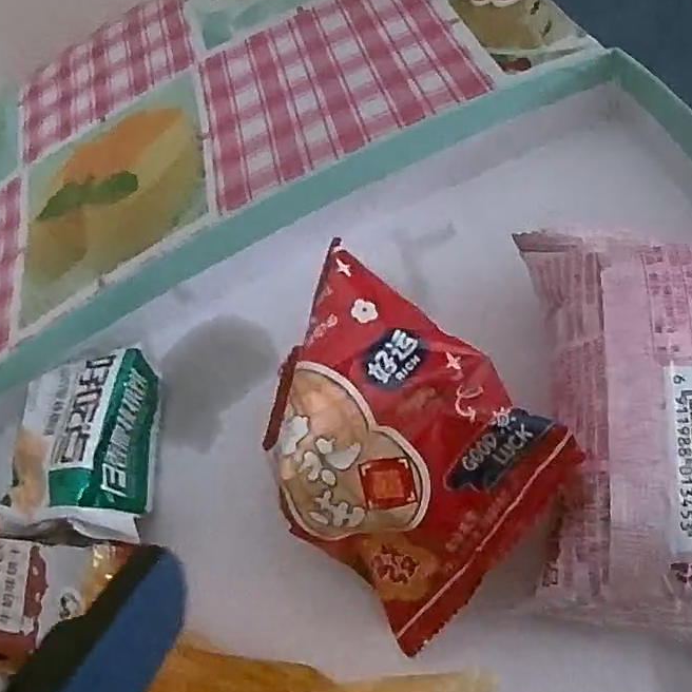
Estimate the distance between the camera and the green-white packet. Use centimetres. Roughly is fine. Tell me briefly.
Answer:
Estimated at 18 centimetres.
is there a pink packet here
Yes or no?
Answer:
Yes.
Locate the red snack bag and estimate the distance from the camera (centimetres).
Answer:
[409, 443], 14 centimetres
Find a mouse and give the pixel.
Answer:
I can't tell, because I don't see any mouse.
